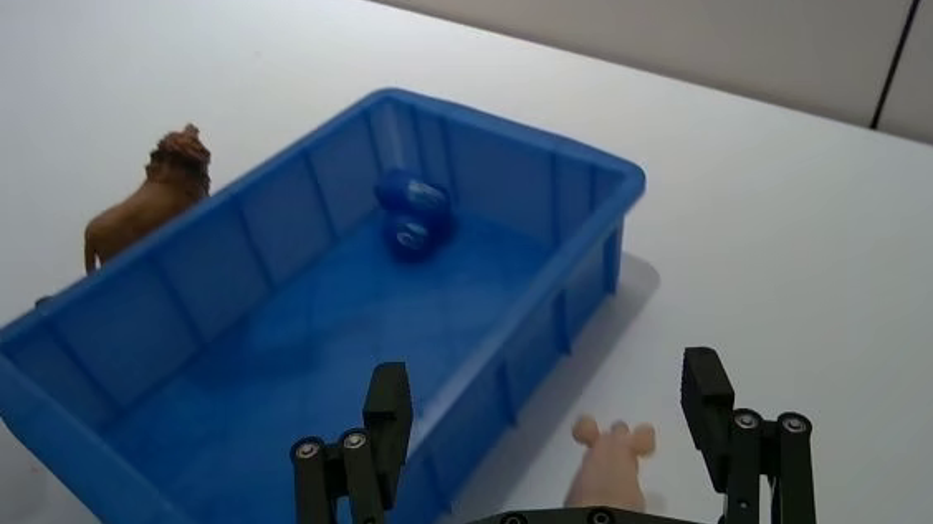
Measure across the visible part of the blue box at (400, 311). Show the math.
True size: about 25.4 cm
Edges: (91, 508), (632, 164)
Size in the image = sqrt((632 - 91)^2 + (508 - 164)^2) = 641 px
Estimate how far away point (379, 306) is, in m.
0.353
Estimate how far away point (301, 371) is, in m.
0.323
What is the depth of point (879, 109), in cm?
46.5
